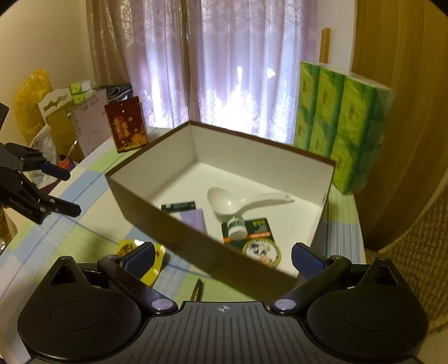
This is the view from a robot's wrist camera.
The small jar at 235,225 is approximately 30 millimetres in width.
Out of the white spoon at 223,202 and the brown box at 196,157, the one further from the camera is the brown box.
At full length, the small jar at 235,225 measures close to 43 millimetres.
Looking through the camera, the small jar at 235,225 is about 359 millimetres away.
